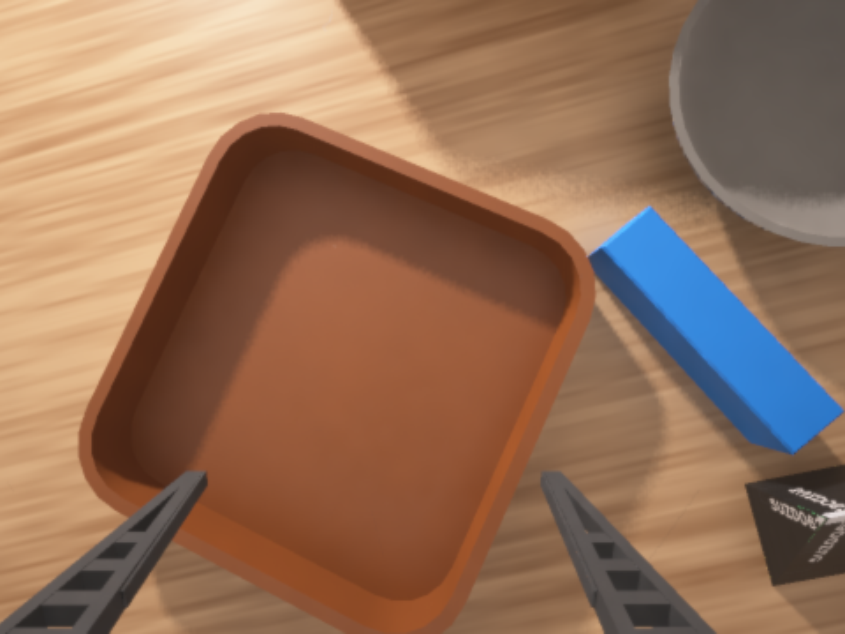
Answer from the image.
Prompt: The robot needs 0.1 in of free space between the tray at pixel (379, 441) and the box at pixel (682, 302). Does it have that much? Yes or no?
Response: yes

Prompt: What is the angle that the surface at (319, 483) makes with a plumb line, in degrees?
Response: 90

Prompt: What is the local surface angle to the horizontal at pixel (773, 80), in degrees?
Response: 0

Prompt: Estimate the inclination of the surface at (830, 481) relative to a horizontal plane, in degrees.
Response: 90

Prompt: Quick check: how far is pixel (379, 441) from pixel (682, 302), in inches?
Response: 4.4

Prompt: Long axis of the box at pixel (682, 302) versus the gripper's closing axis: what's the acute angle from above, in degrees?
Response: 50

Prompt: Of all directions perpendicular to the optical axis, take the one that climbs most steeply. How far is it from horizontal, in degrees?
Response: 6

